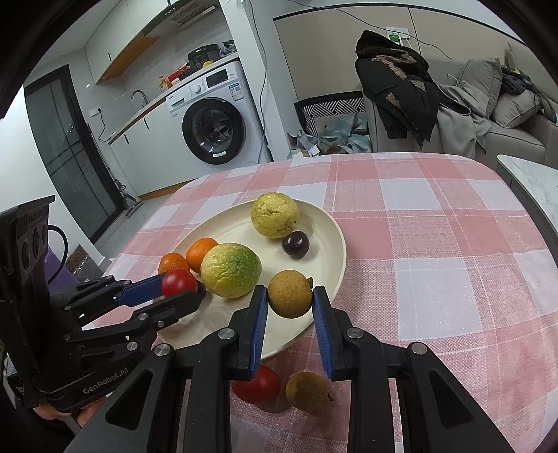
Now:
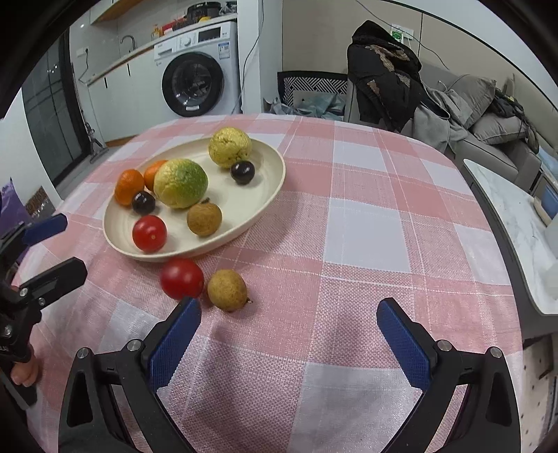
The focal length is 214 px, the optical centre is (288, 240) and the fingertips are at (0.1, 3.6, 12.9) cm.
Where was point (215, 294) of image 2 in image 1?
[294, 399]
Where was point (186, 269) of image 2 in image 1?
[260, 375]
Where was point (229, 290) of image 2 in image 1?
[310, 395]
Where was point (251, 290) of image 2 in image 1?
[331, 389]
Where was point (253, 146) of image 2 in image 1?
[300, 210]
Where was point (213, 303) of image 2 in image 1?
[293, 405]
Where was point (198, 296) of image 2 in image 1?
[276, 398]
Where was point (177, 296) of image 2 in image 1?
[253, 400]
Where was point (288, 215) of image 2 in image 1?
[355, 291]
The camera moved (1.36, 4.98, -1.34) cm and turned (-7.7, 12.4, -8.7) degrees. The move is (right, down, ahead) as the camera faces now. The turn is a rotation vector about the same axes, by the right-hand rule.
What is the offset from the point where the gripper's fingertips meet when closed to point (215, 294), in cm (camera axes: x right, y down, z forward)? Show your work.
Same point in image 1: (294, 399)
Lens distortion: too large to triangulate
Estimated depth ≈ 12.8 cm
Right of the camera ≈ -4.7 cm
Down from the camera ≈ 3.5 cm
Offset = (right, down, depth) - fingertips = (-4.7, 3.5, 12.8) - (0.1, 3.6, 12.9) = (-4.8, -0.1, -0.1) cm
Between the fingers? maybe
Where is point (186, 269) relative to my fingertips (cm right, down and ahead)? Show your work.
Same point in image 1: (260, 375)
Lens distortion: too large to triangulate
Estimated depth ≈ 13.5 cm
Right of the camera ≈ -7.1 cm
Down from the camera ≈ 2.0 cm
Offset = (right, down, depth) - fingertips = (-7.1, 2.0, 13.5) - (0.1, 3.6, 12.9) = (-7.2, -1.6, 0.6) cm
Between the fingers? no
